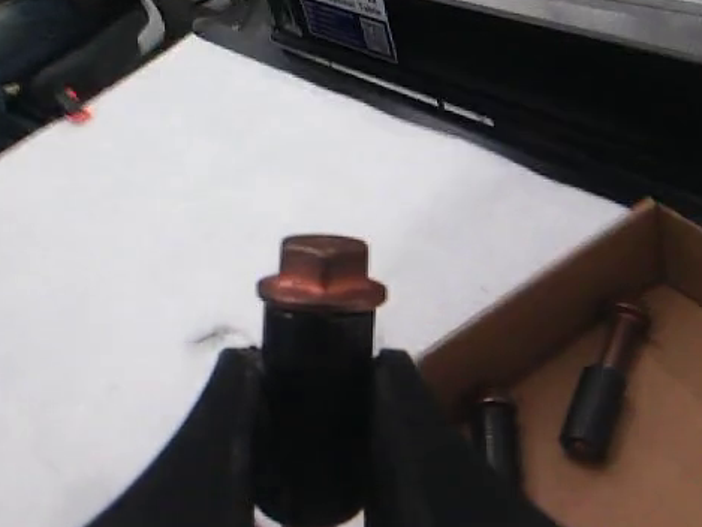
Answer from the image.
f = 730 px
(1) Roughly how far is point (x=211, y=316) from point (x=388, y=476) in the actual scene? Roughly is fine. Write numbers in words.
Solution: thirteen inches
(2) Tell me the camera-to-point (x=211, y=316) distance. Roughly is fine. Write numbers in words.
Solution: sixteen inches
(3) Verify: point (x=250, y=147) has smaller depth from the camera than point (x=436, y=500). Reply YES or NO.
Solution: NO
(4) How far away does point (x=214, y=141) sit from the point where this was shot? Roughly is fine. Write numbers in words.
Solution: twenty-one inches
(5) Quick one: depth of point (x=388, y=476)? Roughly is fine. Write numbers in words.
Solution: three inches
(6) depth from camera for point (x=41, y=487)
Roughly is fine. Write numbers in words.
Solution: fourteen inches
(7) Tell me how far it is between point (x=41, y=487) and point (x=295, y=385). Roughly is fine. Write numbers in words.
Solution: twelve inches
